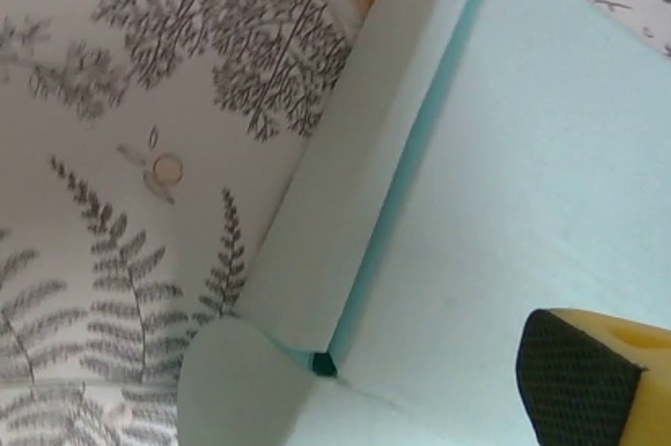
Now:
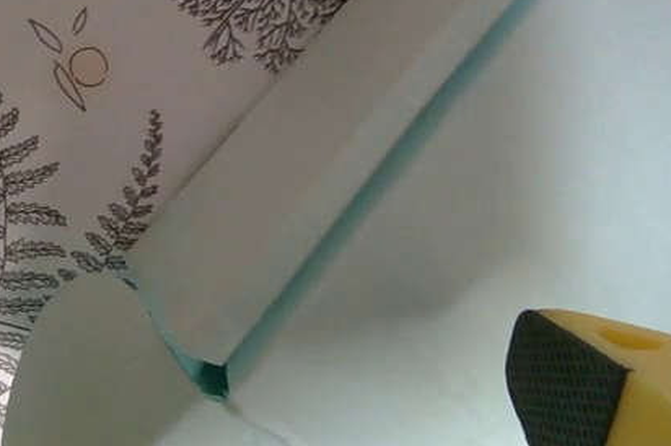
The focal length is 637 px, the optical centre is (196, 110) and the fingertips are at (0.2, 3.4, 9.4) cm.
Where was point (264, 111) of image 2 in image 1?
[306, 167]
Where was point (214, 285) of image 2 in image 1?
[303, 295]
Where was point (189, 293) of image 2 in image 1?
[288, 308]
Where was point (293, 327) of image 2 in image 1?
[369, 308]
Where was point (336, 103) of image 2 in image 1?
[354, 142]
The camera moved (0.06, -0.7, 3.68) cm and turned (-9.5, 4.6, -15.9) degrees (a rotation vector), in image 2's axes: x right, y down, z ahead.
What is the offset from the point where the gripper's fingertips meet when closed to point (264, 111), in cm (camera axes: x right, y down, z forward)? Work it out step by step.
In image 1: (306, 167)
Lens distortion: small
With the camera's turn undone = (306, 167) rotated by (9.5, -4.6, 15.9) degrees = (249, 83)
Disparity in y = 83 - 111 = -28 px
Pixels from centre = 83 - 110 = -27 px
Depth = (focal length * move down - pixels from centre * move ahead) / disparity = (637 * (-0.7) - (-27) * 3.68) / (-28) = (-445.9 - (-99.36)) / (-28) = -346.54 / (-28) = 12.4 cm
Right of the camera = (x - centre x) * depth / focal length = (264 - 196) * 12.4 / 637 = 1.3 cm
Down from the camera = (y - centre y) * depth / focal length = (111 - 110) * 12.4 / 637 = 0.0 cm
From the fingertips = (right, down, depth) - fingertips = (1.3, 0.0, 12.4) - (0.2, 3.4, 9.4) = (1.1, -3.4, 3.0) cm
Between the fingers? no
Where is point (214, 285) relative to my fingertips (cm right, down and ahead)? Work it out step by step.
In image 1: (303, 295)
Lens distortion: small
With the camera's turn undone = (303, 295) rotated by (9.5, -4.6, 15.9) degrees = (211, 199)
Disparity in y = 199 - 285 = -86 px
Pixels from centre = 199 - 110 = 89 px
Depth = (focal length * move down - pixels from centre * move ahead) / disparity = (637 * (-0.7) - 89 * 3.68) / (-86) = (-445.9 - 327.52) / (-86) = -773.42 / (-86) = 9.0 cm
Right of the camera = (x - centre x) * depth / focal length = (214 - 196) * 9.0 / 637 = 0.3 cm
Down from the camera = (y - centre y) * depth / focal length = (285 - 110) * 9.0 / 637 = 2.5 cm
From the fingertips = (right, down, depth) - fingertips = (0.3, 2.5, 9.0) - (0.2, 3.4, 9.4) = (0.1, -0.9, -0.4) cm
Between the fingers? maybe
